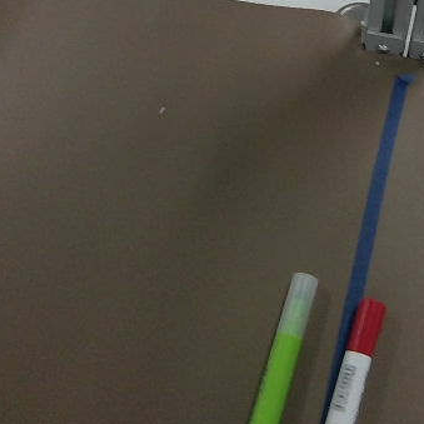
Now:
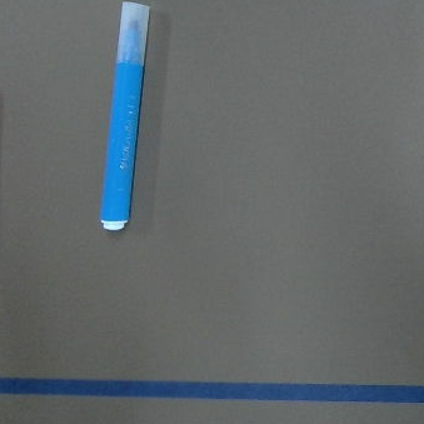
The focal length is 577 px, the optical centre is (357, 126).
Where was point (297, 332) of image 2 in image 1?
out of view
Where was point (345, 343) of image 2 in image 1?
out of view
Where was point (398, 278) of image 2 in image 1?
out of view
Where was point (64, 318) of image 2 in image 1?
out of view
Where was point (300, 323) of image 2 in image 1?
out of view
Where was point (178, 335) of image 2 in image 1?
out of view
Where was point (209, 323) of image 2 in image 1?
out of view
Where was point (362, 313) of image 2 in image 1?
out of view
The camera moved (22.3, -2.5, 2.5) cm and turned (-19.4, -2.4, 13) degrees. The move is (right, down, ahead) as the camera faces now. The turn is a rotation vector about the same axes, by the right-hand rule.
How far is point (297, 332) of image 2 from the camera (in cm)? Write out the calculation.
Match in image 1: out of view, so can't triangulate
Depth ~ 33.7 cm
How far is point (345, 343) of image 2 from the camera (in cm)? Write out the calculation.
Match in image 1: out of view, so can't triangulate
Depth ~ 33.4 cm
